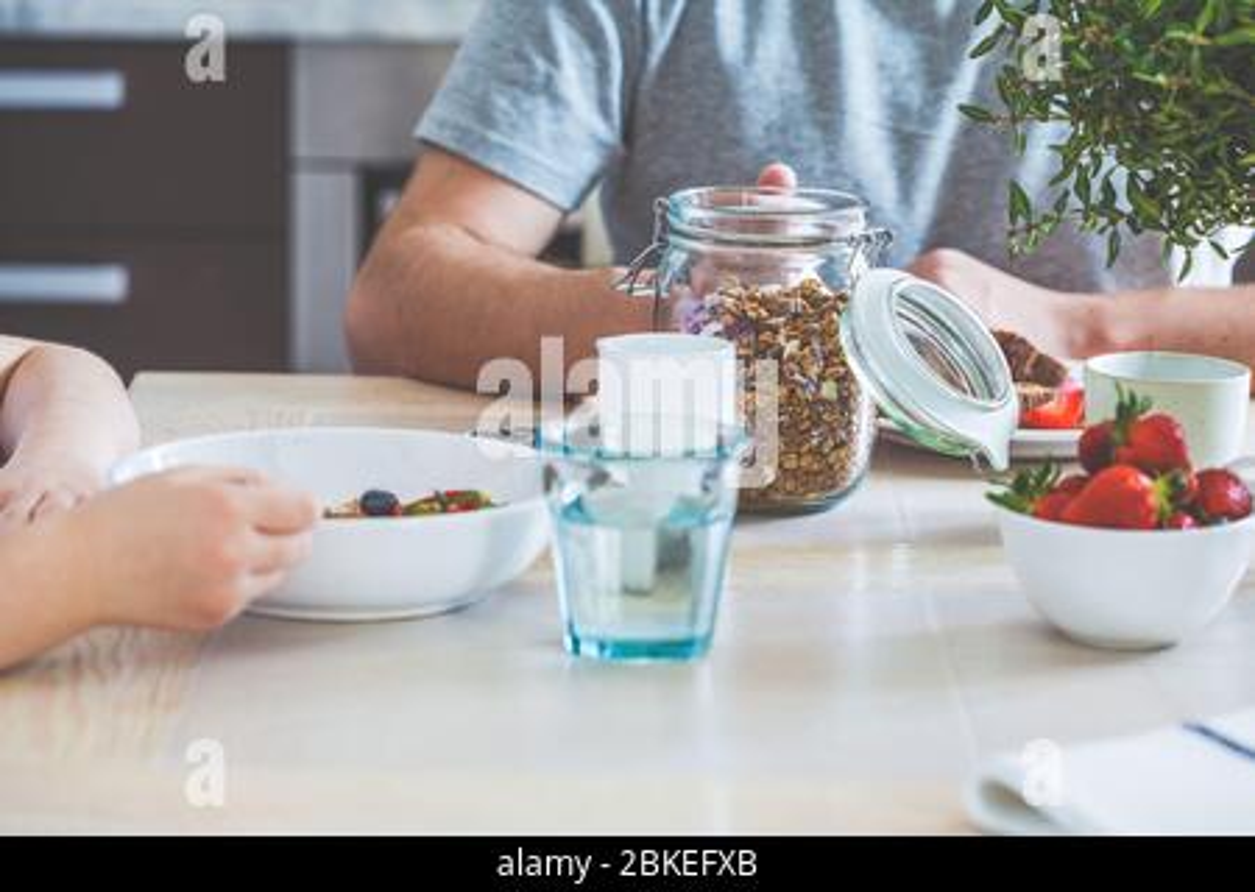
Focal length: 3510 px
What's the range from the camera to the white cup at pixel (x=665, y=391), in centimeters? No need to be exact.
173 cm.
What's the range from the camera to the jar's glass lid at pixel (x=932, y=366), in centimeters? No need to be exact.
179 cm.
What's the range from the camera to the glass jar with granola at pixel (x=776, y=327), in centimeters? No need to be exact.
177 cm.
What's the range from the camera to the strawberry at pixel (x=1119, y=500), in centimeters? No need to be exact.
153 cm.
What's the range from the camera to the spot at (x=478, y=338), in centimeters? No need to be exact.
213 cm.
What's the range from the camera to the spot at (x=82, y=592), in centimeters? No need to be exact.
149 cm.
